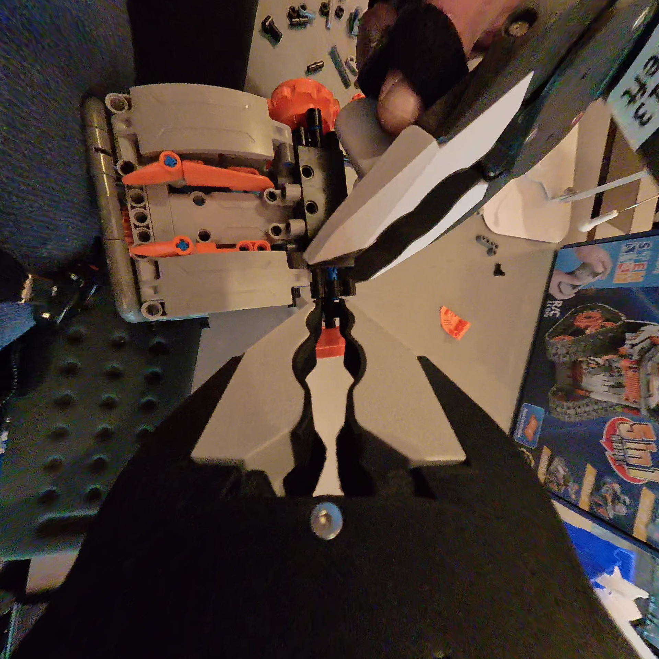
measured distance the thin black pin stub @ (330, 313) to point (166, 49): 0.218 m
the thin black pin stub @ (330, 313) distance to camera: 0.141 m
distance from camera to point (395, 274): 0.294 m
